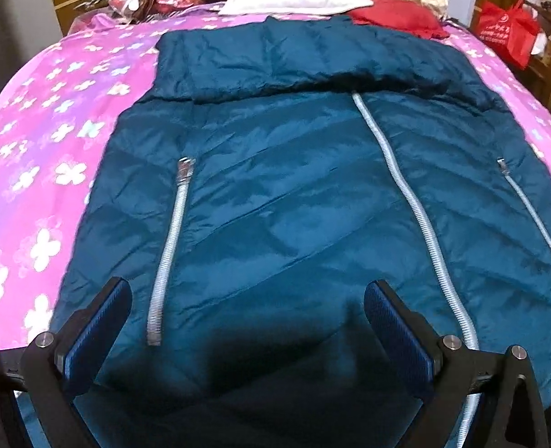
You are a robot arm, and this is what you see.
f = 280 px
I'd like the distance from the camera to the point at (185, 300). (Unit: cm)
Around 15.4 centimeters.

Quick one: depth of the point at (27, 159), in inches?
Looks like 10.2 inches.

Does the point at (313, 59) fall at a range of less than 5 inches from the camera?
no

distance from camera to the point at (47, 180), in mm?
Depth: 236 millimeters.

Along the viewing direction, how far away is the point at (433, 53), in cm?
That's 32.2 centimeters.

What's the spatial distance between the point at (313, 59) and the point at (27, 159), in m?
Just about 0.392 meters.

